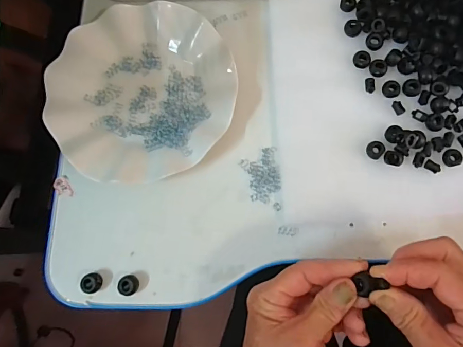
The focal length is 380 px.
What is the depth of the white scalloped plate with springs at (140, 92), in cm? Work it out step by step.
Opposite edges: (44, 88), (238, 88)
Real size: about 19.0 cm
Apparent size = 238 - 44 = 194 px
Depth = focal length * real size / apparent size = 380 * 19.0 / 194 = 37.2 cm
